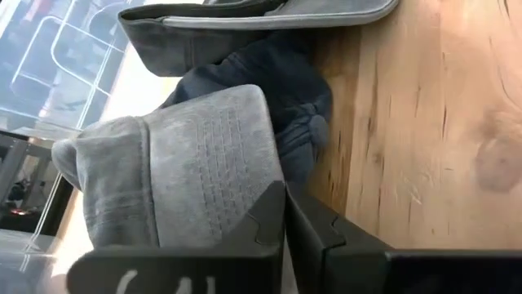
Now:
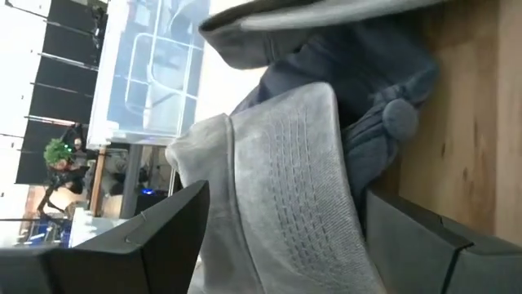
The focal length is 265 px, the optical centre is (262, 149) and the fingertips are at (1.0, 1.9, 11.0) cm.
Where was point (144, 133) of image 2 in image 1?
[37, 118]
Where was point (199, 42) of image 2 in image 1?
[120, 44]
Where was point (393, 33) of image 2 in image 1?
[299, 62]
